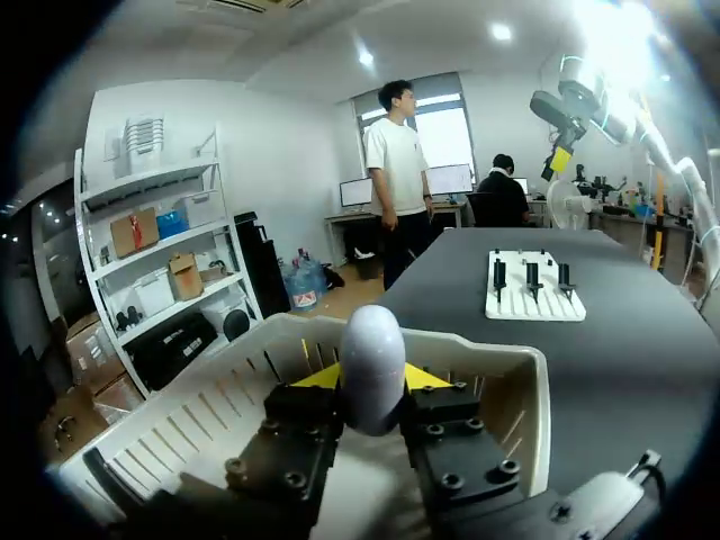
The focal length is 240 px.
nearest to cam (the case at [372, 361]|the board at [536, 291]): case
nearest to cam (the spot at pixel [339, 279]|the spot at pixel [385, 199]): spot at pixel [385, 199]
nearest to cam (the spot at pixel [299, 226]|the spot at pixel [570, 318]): spot at pixel [570, 318]
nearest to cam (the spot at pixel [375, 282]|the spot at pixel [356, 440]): spot at pixel [356, 440]
